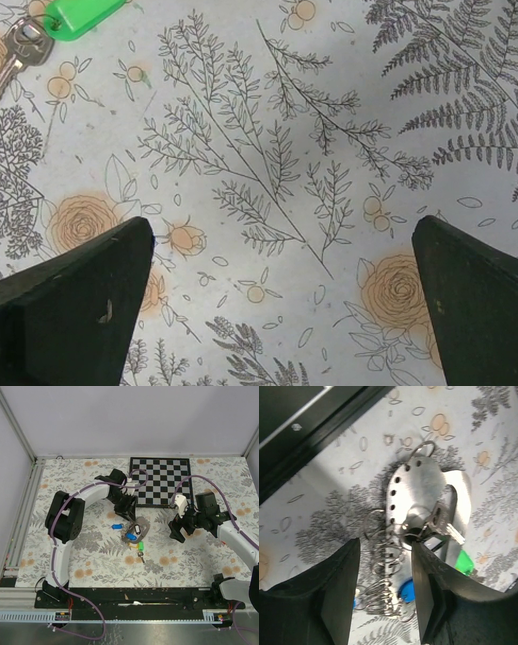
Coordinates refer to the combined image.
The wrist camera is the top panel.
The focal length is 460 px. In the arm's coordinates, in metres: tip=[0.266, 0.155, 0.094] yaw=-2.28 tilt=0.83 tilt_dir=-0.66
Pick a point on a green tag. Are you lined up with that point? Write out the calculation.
Green tag: at (84, 6)
Where the gripper would land if lowered vertically: (295, 195)
Offset right in the picture: about -0.106 m
Offset up in the picture: about 0.099 m
Picture right, in the arm's axes = (cos(yaw), sin(yaw)) = (cos(-2.28), sin(-2.28)) = (-0.651, -0.759)
Picture up, in the arm's axes = (-sin(yaw), cos(yaw)) = (0.759, -0.651)
Move = offset right * picture right + offset up * picture up = -0.106 * (-0.651, -0.759) + 0.099 * (0.759, -0.651) = (0.144, 0.016) m
New position = tip + move = (0.266, 0.155) + (0.144, 0.016) = (0.410, 0.171) m
Length of the move = sqrt(0.144^2 + 0.016^2) = 0.145 m
Lined up (within 0.02 m)? 0.145 >= 0.02, so no
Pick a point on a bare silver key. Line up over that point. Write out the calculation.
Bare silver key: at (15, 53)
Where the gripper would land if lowered vertically: (295, 195)
Offset right in the picture: about -0.146 m
Offset up in the picture: about 0.076 m
Picture right, in the arm's axes = (cos(yaw), sin(yaw)) = (cos(-2.28), sin(-2.28)) = (-0.651, -0.759)
Picture up, in the arm's axes = (-sin(yaw), cos(yaw)) = (0.759, -0.651)
Move = offset right * picture right + offset up * picture up = -0.146 * (-0.651, -0.759) + 0.076 * (0.759, -0.651) = (0.153, 0.061) m
New position = tip + move = (0.266, 0.155) + (0.153, 0.061) = (0.419, 0.216) m
Length of the move = sqrt(0.153^2 + 0.061^2) = 0.165 m
Already lined up (within 0.02 m)? 0.165 >= 0.02, so no
